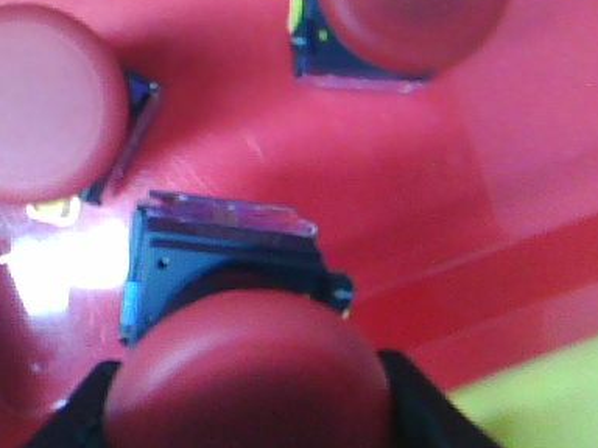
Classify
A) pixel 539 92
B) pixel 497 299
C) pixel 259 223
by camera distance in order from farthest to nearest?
pixel 539 92 > pixel 497 299 > pixel 259 223

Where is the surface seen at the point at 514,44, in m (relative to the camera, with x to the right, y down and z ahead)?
(0.063, -0.053, 0.230)

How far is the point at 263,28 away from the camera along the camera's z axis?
0.724 ft

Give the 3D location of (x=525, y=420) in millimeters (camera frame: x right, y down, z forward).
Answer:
(68, 59, 239)

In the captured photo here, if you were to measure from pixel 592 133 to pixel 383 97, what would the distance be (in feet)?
0.20

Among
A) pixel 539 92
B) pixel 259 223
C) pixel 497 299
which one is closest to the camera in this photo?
pixel 259 223

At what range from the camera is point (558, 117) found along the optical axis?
23.2 centimetres

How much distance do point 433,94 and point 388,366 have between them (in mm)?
135

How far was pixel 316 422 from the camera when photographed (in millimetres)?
95

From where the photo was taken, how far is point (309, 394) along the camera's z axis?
94 millimetres

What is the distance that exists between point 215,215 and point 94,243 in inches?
3.58

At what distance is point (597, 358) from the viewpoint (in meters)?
0.24

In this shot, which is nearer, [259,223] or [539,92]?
[259,223]

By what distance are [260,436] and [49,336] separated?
0.14m

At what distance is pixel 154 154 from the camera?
21.8cm

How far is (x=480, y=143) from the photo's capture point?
0.23m

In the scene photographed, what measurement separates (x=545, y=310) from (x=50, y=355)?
0.448 ft

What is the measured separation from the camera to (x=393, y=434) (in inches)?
3.88

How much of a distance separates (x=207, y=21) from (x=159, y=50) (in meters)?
0.02

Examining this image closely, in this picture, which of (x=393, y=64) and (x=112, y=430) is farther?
(x=393, y=64)

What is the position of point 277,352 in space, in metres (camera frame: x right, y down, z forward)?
(-0.003, 0.016, 0.093)

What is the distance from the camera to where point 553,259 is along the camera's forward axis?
22.0 cm

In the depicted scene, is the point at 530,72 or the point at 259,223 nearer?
the point at 259,223
